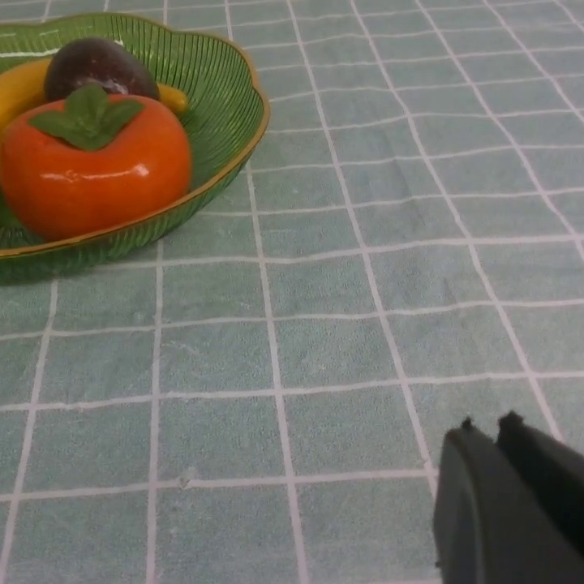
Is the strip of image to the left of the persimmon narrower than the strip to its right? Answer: yes
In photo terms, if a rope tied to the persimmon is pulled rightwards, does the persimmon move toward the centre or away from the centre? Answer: toward the centre
